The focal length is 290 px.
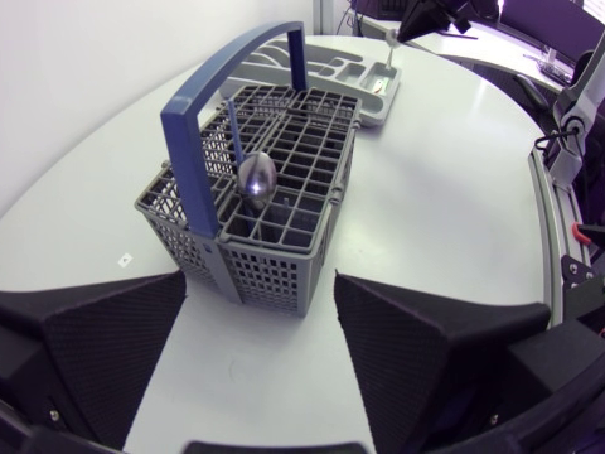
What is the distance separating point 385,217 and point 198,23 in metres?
0.76

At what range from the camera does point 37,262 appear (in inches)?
11.23

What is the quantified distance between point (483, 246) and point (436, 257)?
0.255 ft

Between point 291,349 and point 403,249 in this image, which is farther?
point 403,249

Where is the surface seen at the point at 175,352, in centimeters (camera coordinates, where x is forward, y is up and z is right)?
(24.0, -12.5, -12.0)

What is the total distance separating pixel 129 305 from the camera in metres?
0.07

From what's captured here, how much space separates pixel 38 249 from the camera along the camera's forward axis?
30.1 centimetres

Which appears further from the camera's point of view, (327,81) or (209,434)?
(327,81)

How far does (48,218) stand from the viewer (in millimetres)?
338

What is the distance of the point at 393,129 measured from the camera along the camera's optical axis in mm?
467

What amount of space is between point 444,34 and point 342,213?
4.307 feet

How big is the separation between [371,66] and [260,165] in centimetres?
53.4

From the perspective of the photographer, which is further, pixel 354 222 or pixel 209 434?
pixel 354 222

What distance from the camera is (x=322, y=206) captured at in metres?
0.21

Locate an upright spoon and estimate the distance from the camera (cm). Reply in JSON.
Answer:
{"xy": [259, 175], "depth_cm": 18.1}

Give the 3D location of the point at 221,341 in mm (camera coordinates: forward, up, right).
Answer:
(251, -111, -75)

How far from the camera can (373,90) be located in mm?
555

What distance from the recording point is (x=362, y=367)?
0.08 meters
